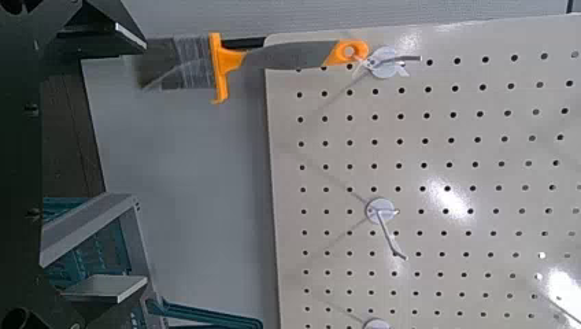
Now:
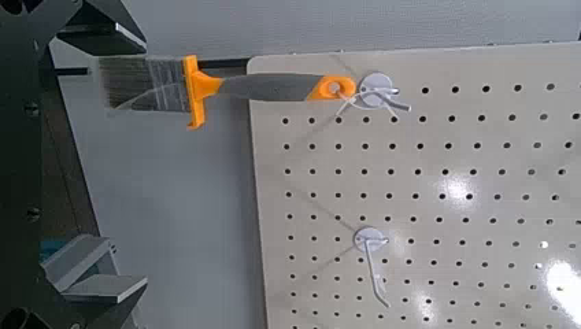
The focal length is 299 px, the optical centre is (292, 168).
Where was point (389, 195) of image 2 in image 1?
[399, 165]
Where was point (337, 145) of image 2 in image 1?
[349, 117]
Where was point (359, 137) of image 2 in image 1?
[369, 109]
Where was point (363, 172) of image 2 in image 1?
[374, 142]
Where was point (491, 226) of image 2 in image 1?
[497, 194]
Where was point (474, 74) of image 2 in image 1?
[475, 46]
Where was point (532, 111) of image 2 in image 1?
[529, 80]
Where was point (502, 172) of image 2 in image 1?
[504, 139]
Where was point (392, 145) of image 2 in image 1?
[400, 116]
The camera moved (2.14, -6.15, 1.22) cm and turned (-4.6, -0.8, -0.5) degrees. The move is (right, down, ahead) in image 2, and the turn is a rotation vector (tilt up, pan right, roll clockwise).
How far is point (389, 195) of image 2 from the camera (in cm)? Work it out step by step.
Match in image 1: (399, 165)
Lens distortion: small
Corrected for the turn = (399, 165) rotated by (4.6, 0.8, 0.5) degrees = (404, 142)
Shift in y = 142 − 195 = -53 px
Pixels from centre = 142 − 168 = -26 px
Depth = (focal length × move down − pixels from centre × move ahead) / shift = (299 × (-6.15) − (-26) × 1.22) / (-53) = (-1838.85 − (-31.72)) / (-53) = -1807.13 / (-53) = 34.1 cm
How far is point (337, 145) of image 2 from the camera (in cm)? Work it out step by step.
Match in image 1: (349, 117)
Lens distortion: small
Corrected for the turn = (349, 117) rotated by (4.6, 0.8, 0.5) degrees = (355, 92)
Shift in y = 92 − 145 = -53 px
Pixels from centre = 92 − 168 = -76 px
Depth = (focal length × move down − pixels from centre × move ahead) / shift = (299 × (-6.15) − (-76) × 1.22) / (-53) = (-1838.85 − (-92.72)) / (-53) = -1746.13 / (-53) = 32.9 cm
